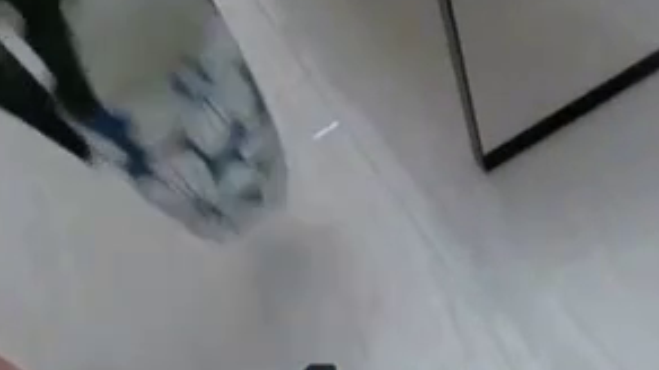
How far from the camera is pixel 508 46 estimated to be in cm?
46.8

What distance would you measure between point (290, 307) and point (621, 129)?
0.210 metres

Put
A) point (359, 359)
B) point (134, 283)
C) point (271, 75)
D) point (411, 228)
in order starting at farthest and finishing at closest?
point (271, 75), point (134, 283), point (411, 228), point (359, 359)

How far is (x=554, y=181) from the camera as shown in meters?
0.408

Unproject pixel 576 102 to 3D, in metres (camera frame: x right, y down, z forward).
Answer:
(0.142, -0.046, 0.430)

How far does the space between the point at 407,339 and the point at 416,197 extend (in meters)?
0.088

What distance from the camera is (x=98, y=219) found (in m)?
0.491

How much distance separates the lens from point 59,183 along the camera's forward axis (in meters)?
0.519

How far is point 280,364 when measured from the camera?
1.299 feet

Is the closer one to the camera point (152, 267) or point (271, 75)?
point (152, 267)

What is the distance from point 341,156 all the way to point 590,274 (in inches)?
6.51

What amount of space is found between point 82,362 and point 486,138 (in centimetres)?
27.8

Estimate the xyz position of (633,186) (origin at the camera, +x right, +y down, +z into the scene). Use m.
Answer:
(0.161, 0.001, 0.393)

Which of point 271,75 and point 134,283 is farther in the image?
point 271,75

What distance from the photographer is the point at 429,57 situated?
48.2cm

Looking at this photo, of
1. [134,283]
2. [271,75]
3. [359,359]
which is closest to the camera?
[359,359]

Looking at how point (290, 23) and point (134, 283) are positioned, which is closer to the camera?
point (134, 283)

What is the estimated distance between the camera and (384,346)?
1.261 feet

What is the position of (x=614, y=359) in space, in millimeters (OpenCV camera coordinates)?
(138, 84, 347)

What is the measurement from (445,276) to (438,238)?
24 mm

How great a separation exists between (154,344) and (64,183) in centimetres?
15.7

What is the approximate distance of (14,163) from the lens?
54.4 cm

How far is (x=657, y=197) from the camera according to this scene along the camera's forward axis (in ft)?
1.264
